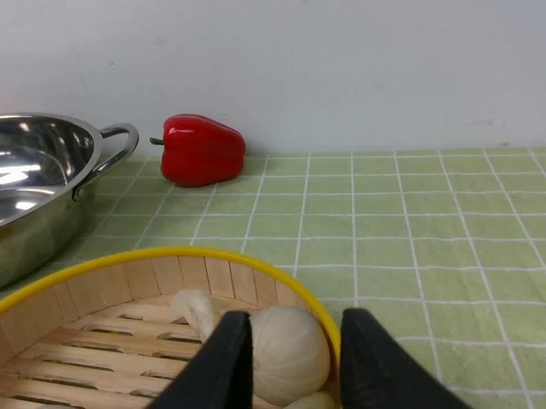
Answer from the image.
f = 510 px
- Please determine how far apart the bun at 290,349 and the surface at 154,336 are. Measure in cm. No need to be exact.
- roughly 12 centimeters
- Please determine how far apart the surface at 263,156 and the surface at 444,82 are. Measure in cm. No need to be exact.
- roughly 21 centimeters
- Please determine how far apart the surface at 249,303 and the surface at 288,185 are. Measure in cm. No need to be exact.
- roughly 21 centimeters
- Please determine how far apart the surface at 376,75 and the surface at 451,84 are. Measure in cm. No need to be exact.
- roughly 8 centimeters
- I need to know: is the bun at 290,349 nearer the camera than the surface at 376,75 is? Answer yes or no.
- yes
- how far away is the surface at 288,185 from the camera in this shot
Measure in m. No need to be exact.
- roughly 0.54 meters
